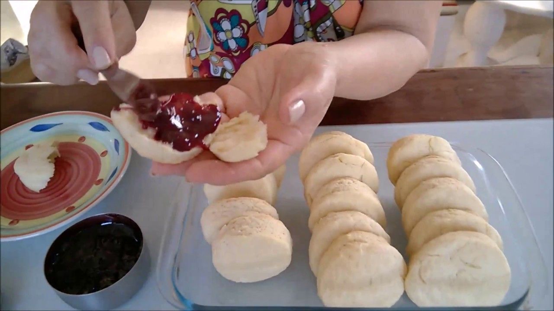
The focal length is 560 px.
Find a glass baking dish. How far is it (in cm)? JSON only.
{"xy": [297, 280], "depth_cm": 39.3}
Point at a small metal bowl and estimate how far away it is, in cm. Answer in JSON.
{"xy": [116, 287], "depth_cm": 37.4}
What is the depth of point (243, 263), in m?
0.38
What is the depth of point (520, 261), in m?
0.38
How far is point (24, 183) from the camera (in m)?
0.46
